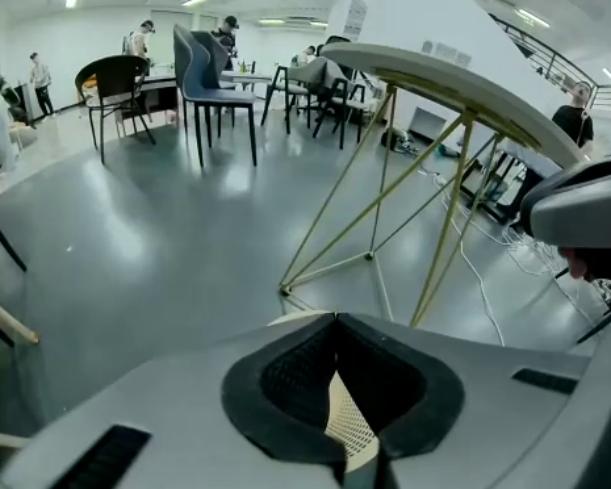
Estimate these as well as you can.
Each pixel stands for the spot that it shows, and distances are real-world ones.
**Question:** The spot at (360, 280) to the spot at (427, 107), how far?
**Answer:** About 371.0 centimetres

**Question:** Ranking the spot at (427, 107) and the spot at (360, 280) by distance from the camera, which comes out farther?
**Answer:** The spot at (427, 107)

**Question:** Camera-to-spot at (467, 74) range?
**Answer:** About 8.9 centimetres

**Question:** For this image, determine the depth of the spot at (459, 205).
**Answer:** About 147.3 centimetres

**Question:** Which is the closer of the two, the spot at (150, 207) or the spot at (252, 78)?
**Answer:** The spot at (150, 207)

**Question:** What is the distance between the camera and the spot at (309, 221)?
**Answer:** About 99.0 centimetres

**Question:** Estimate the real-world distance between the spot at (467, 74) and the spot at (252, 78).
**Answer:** About 284.9 centimetres

